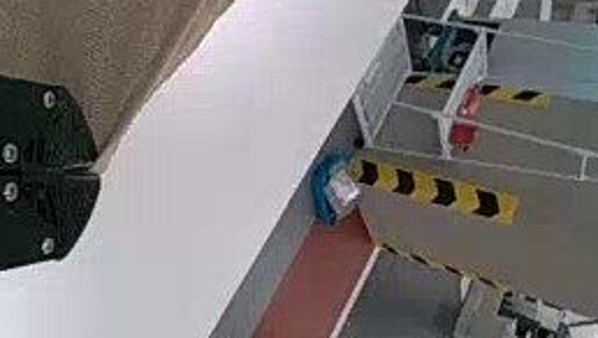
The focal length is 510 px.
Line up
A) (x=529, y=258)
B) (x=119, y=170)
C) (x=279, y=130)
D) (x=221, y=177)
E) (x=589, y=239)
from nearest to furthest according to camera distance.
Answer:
(x=119, y=170) < (x=221, y=177) < (x=279, y=130) < (x=589, y=239) < (x=529, y=258)

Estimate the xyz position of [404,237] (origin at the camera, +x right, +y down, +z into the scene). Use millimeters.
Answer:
(580, 380, 2841)

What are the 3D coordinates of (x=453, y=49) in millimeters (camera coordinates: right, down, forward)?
(849, -663, 2847)

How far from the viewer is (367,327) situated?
3.516 meters

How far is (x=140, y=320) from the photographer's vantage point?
0.403 metres

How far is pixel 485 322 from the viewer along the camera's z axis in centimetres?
651.0

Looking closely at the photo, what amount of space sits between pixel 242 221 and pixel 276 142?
8.9 centimetres

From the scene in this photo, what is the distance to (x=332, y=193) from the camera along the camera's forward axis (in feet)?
7.546

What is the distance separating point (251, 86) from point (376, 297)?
10.686 ft

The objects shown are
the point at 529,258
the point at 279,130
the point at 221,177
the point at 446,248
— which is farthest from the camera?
the point at 446,248

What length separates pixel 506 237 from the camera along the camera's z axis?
2328mm

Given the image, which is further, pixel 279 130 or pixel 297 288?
pixel 297 288

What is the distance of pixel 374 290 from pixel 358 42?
300.2 cm

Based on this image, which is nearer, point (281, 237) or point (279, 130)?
point (279, 130)

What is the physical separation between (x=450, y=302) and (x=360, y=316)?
2823 mm

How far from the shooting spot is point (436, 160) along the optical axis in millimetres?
2395

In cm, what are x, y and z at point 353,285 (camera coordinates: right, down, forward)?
(32.4, 71.1, 308.4)

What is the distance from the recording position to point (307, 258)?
2.448m

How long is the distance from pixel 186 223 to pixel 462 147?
1.980m

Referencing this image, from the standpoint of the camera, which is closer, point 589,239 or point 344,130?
point 589,239

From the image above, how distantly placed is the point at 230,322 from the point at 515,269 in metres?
1.429

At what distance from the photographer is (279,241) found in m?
2.174

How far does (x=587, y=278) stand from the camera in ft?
7.495
